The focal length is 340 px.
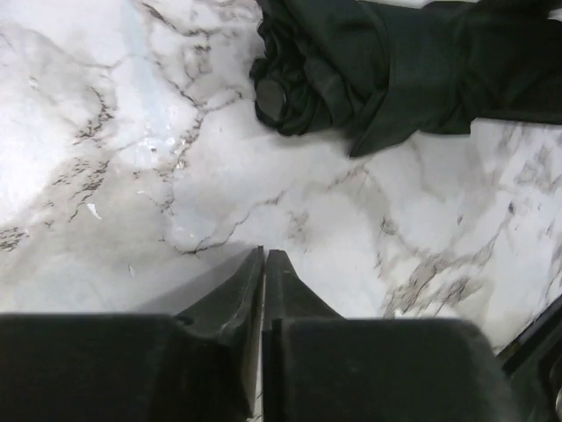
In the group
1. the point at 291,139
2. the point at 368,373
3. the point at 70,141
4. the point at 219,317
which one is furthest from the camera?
the point at 291,139

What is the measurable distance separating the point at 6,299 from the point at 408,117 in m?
0.160

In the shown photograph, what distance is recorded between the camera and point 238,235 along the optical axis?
5.93 inches

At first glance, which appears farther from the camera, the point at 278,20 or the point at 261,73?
the point at 261,73

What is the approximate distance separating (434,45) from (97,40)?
12.8 centimetres

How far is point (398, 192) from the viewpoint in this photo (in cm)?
20.3

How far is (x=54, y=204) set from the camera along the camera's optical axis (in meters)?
0.117

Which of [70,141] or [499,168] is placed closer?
[70,141]

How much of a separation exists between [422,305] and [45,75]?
0.218m

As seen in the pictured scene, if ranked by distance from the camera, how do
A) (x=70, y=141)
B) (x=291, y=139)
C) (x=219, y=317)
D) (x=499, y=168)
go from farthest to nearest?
(x=499, y=168) > (x=291, y=139) > (x=70, y=141) > (x=219, y=317)

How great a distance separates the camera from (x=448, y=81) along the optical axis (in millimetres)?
139

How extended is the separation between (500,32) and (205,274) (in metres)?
0.158

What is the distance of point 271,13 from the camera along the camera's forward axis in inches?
4.70

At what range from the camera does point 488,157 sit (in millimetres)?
254

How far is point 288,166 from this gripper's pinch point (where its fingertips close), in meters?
0.046

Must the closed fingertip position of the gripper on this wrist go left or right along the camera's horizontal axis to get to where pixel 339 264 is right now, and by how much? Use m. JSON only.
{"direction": "right", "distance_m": 0.035}

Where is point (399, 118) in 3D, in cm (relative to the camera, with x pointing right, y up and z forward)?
(4.8, 4.0, 14.1)

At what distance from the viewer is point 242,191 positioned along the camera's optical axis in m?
0.152

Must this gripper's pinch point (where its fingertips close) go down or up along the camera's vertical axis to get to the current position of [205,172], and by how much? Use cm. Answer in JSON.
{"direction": "up", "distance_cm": 3.6}

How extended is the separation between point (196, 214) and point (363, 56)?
88mm

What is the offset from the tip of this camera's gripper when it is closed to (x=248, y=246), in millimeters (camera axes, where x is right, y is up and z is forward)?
(-9, 5, 3)

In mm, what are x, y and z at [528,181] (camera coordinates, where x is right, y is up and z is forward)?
(204, 28, 283)

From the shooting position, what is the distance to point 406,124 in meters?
0.147

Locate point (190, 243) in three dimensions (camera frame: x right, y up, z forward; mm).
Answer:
(-38, -11, 140)

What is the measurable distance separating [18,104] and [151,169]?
0.150 feet

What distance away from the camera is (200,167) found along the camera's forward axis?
0.143 m
